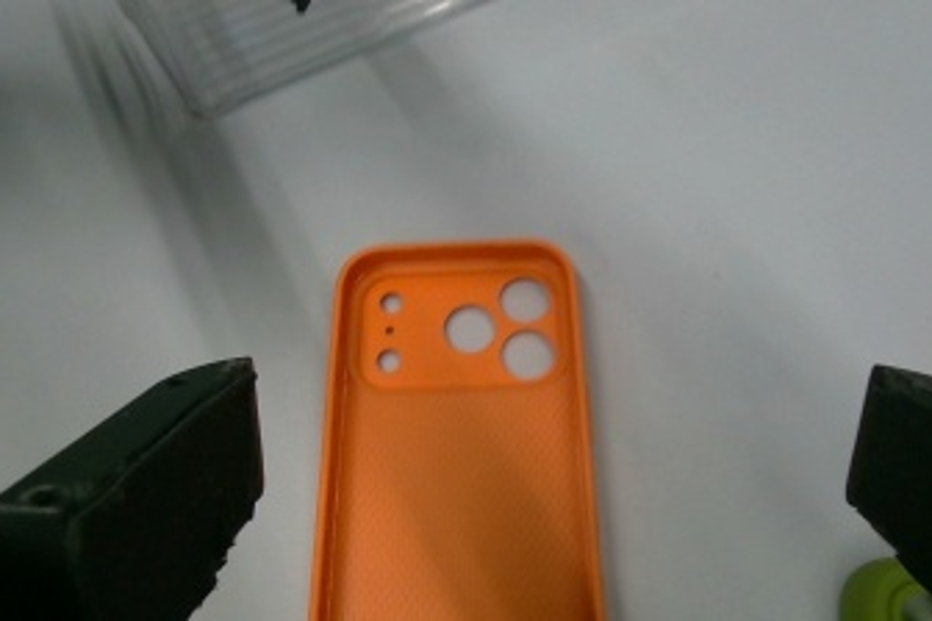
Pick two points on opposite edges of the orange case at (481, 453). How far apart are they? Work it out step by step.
Physical size ≈ 7.6 cm
Edges: (323, 453), (589, 453)
Apparent size = 589 - 323 = 266 px
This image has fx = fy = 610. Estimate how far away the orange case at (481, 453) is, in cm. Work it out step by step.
Distance from the camera = focal length · physical size / apparent size = 610 · 7.6 / 266 = 17.4 cm
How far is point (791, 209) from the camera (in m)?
0.21
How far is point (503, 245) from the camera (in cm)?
19.9
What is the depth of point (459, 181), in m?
0.22
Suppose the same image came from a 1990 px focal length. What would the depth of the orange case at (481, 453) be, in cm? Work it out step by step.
Distance from the camera = focal length · physical size / apparent size = 1990 · 7.6 / 266 = 56.9 cm
